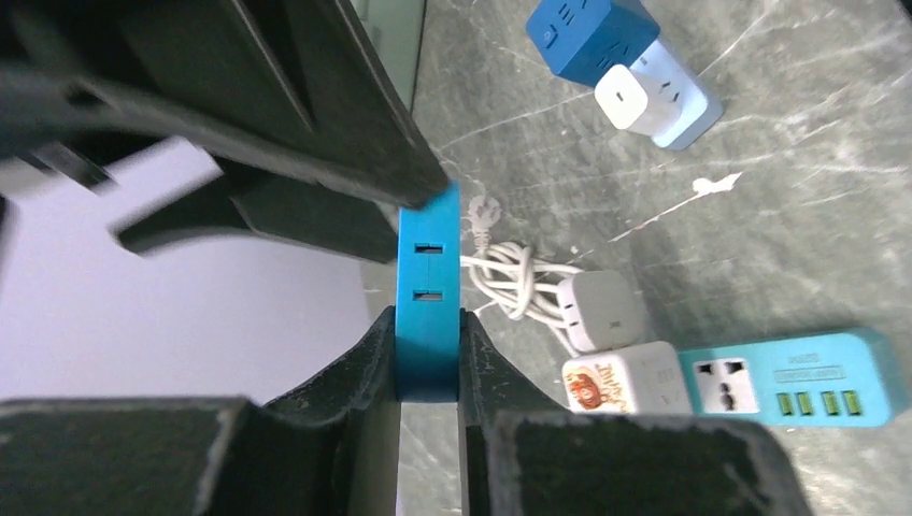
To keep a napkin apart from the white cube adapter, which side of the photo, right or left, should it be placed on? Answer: left
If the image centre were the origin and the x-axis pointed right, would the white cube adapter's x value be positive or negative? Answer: positive
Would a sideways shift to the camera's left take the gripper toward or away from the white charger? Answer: away from
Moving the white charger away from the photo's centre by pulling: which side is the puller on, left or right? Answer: right
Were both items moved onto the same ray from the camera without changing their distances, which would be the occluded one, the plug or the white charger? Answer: the white charger
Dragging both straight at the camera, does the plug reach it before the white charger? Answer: yes
